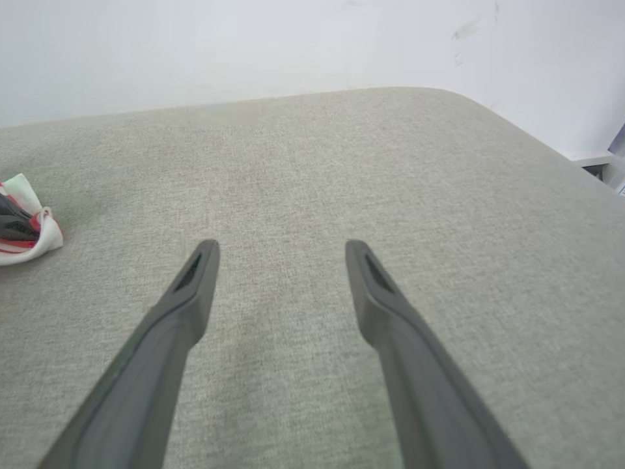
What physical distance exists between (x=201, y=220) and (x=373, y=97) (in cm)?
27.2

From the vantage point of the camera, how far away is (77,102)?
46.2cm

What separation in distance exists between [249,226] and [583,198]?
24.1 cm

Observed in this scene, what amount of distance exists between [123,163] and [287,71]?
36.8cm

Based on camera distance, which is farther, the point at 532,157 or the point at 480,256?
the point at 532,157

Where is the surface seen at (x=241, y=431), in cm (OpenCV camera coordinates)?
(-2.8, 7.7, 12.2)

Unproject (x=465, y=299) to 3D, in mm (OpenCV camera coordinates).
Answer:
(78, 33, 171)

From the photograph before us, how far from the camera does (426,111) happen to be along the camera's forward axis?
34.3 centimetres

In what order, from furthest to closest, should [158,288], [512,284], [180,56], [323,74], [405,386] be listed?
[323,74]
[180,56]
[512,284]
[158,288]
[405,386]

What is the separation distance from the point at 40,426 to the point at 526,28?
803mm

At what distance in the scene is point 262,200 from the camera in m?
0.215

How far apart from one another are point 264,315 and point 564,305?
6.08 inches

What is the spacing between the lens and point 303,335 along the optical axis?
0.490ft

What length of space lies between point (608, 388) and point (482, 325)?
5.6 centimetres

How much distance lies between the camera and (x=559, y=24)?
58.7 centimetres

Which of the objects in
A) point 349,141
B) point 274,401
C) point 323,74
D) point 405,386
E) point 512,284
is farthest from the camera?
point 323,74

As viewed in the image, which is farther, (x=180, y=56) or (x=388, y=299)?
(x=180, y=56)

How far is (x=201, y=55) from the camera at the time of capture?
1.542ft

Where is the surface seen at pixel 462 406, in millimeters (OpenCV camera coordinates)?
(28, 32, 62)

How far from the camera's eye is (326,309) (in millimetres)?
160

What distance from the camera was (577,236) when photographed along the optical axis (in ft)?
0.697

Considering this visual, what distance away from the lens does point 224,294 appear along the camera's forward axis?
160 mm

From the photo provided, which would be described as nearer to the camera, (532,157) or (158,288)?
(158,288)
